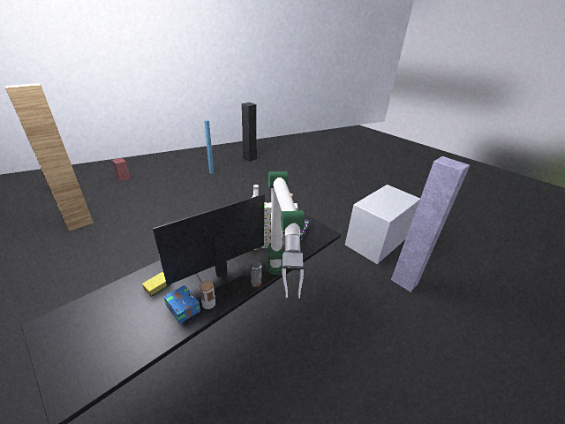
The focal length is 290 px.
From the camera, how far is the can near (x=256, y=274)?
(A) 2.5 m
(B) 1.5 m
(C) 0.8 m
B
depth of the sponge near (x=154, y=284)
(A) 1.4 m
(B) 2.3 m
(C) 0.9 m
A
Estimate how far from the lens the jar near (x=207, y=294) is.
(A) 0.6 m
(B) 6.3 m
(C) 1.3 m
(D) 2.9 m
C
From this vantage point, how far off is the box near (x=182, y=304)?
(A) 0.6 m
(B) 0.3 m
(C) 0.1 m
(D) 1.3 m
D
